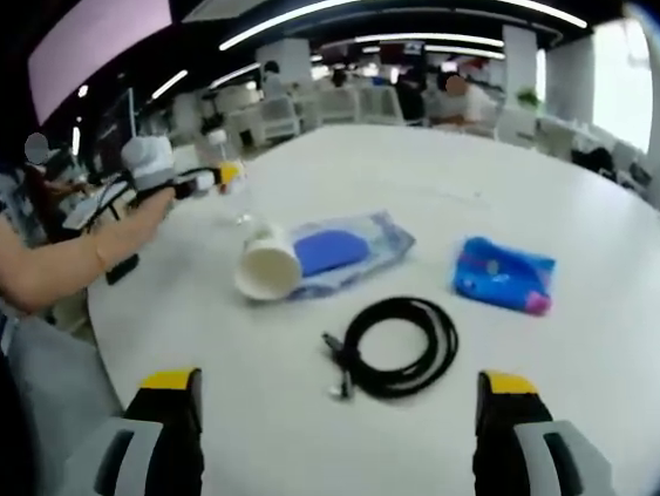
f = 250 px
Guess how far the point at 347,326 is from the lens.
about 9.5 inches
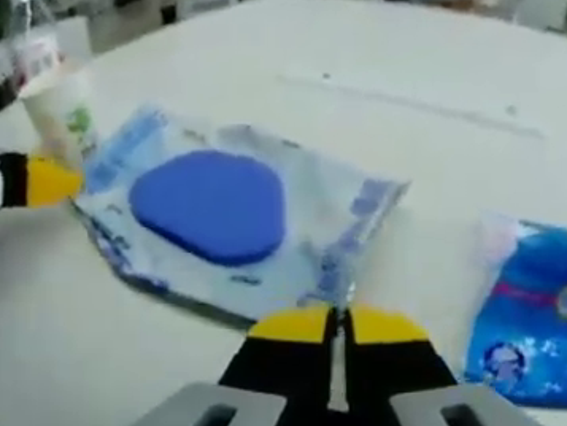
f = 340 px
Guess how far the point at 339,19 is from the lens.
about 22.2 inches
